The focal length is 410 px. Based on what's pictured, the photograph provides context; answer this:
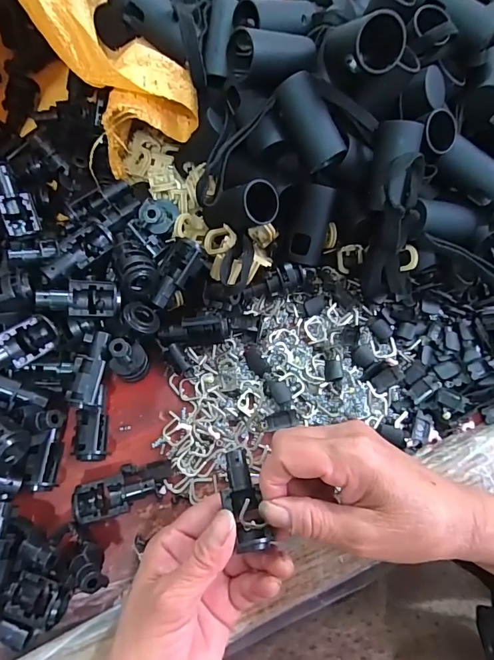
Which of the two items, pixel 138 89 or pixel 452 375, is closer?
pixel 138 89

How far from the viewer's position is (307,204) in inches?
12.53

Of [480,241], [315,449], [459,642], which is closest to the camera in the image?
[315,449]

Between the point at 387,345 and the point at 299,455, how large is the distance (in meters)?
0.15

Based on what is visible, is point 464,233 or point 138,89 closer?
point 138,89

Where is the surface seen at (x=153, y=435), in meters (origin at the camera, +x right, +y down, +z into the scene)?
(-0.071, 0.079, 0.311)

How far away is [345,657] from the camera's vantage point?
0.839 ft

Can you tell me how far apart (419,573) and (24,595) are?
286 mm

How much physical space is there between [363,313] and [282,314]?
2.66 inches

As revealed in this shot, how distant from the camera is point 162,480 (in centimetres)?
29.9

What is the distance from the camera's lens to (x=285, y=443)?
0.710ft

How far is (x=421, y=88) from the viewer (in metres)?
0.30

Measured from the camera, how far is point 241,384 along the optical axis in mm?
322

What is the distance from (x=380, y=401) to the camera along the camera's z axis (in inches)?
12.58

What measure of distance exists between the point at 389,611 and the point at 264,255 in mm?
273

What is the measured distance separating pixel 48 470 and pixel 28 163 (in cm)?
25.0

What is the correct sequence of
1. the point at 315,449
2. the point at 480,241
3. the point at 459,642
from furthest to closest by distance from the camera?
the point at 480,241 > the point at 459,642 > the point at 315,449

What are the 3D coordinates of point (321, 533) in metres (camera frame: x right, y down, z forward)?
(0.037, 0.102, 0.207)

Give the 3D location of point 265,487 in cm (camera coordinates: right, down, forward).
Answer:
(1.0, 8.4, 22.0)

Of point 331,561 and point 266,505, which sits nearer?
point 266,505

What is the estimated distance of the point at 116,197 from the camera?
33.8cm

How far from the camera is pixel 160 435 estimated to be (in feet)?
1.01

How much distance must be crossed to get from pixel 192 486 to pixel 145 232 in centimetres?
19.4
